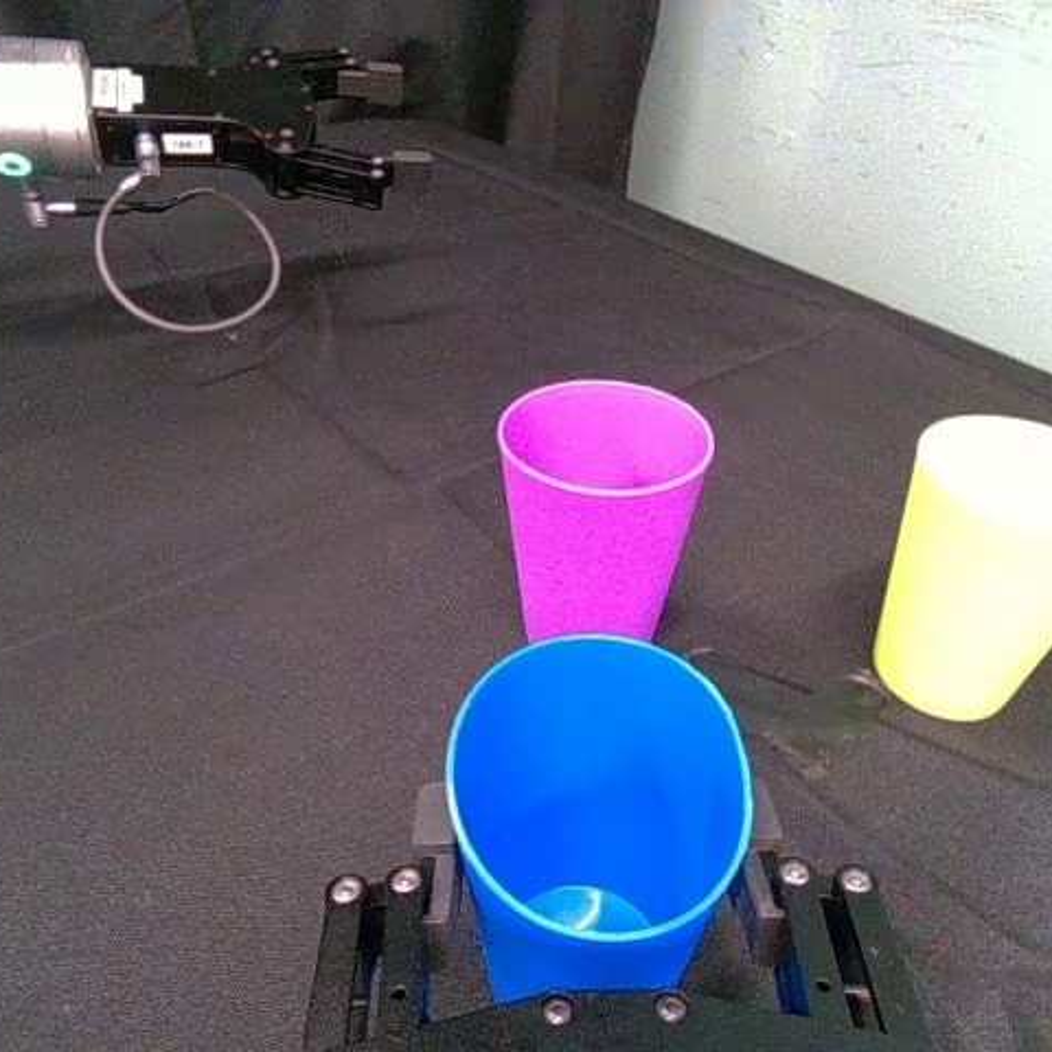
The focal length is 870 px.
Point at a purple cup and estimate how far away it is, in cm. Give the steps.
Pixel: (605, 527)
Edge pixels: (506, 511), (694, 508)
Size in pixels = √((694 − 506)² + (511 − 508)²) = 188 px
Actual size ≈ 5.5 cm
Depth = focal length × actual size ÷ size in pixels = 870 × 5.5 ÷ 188 = 25.5 cm
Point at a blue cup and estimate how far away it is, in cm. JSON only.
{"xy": [597, 812], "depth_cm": 19.3}
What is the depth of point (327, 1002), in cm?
13.6
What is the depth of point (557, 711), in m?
0.181
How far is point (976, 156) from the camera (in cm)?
71.4
